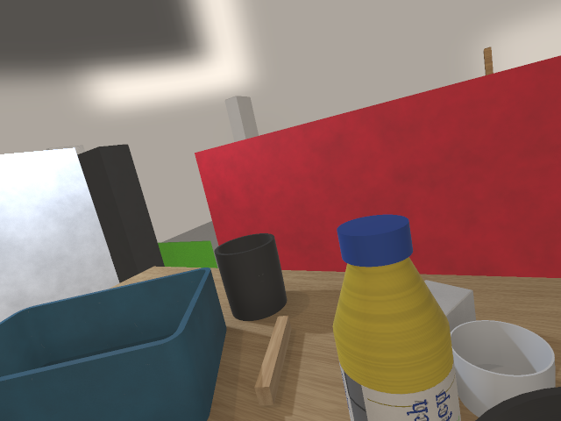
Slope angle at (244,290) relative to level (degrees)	89°
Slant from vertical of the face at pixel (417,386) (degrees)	0°
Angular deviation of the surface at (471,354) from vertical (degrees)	3°
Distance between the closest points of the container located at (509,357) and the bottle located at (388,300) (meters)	0.05 m
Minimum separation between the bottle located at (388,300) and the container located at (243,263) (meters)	0.21 m
